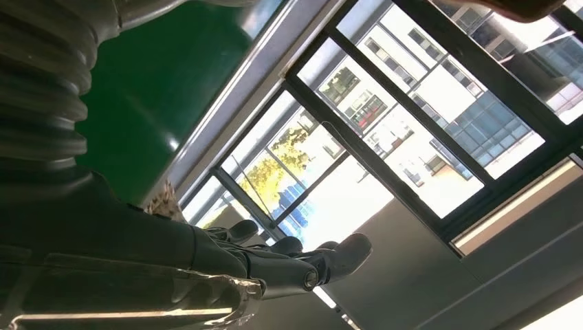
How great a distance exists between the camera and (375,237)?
2510 millimetres

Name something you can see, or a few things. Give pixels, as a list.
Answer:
- green conveyor belt (158,82)
